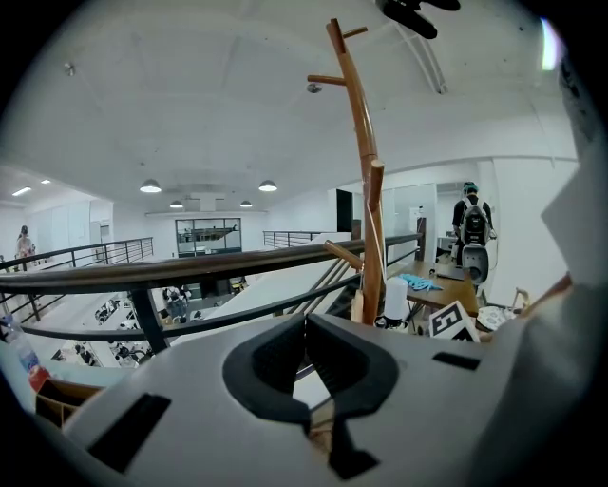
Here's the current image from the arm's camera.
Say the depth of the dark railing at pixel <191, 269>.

0.36m from the camera.

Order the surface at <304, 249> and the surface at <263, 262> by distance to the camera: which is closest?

The surface at <263, 262> sits closer.

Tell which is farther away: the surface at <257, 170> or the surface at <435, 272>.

The surface at <257, 170> is the farther one.

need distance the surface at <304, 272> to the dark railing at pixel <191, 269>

Around 2.50m.

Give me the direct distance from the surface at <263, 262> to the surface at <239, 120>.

The distance is about 3.50m.

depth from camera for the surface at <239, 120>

2.36m.

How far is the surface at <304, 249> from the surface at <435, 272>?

It comes to 1.20m.

